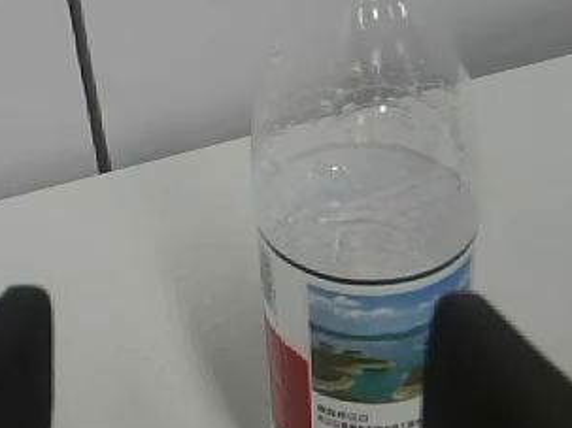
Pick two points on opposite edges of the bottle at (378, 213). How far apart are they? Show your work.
Real size ≈ 6.0 cm
Opposite edges: (259, 222), (476, 206)
Size in the image = √((476 − 259)² + (222 − 206)²) = 218 px
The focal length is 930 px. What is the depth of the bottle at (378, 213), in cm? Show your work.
Depth = focal length × real size ÷ size in the image = 930 × 6.0 ÷ 218 = 25.6 cm
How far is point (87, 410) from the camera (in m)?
0.378
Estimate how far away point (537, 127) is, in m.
0.527
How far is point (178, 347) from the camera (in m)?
0.404
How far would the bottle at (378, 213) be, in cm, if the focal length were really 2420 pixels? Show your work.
Depth = focal length × real size ÷ size in the image = 2420 × 6.0 ÷ 218 = 66.6 cm
